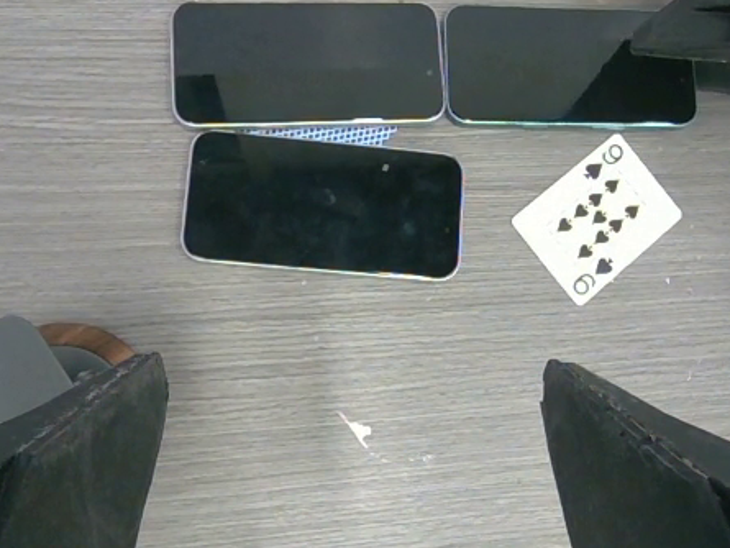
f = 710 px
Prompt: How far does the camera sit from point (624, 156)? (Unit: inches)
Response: The camera is 16.3 in from point (624, 156).

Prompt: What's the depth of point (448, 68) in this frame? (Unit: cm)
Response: Depth: 40.0 cm.

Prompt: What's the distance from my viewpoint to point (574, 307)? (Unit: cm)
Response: The camera is 39.7 cm from point (574, 307).

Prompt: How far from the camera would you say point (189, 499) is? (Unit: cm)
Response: I'd estimate 35.3 cm.

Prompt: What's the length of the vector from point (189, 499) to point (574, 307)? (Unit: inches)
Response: That's roughly 9.1 in.

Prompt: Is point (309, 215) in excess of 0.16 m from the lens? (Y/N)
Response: Y

